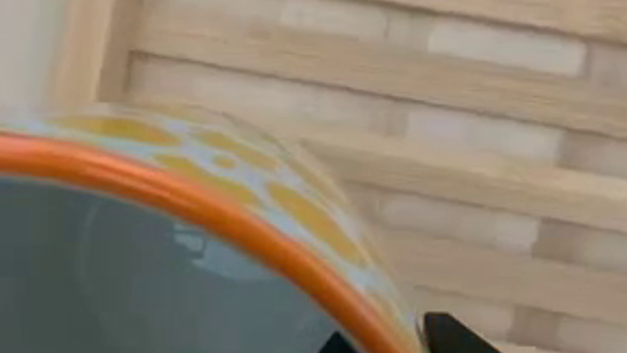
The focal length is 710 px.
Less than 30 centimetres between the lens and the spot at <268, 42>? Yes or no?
Yes.
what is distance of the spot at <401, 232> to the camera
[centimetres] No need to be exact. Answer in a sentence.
The camera sees the spot at <401, 232> at a depth of 21 centimetres.
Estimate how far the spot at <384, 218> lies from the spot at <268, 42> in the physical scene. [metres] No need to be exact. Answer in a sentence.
The spot at <384, 218> lies at a distance from the spot at <268, 42> of about 0.06 metres.
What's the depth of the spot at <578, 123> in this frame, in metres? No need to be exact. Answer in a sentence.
From where the picture was taken, the spot at <578, 123> is about 0.20 metres away.
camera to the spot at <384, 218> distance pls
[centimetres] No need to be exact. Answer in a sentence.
The spot at <384, 218> is at a depth of 21 centimetres.
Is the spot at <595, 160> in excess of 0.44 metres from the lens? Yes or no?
No.
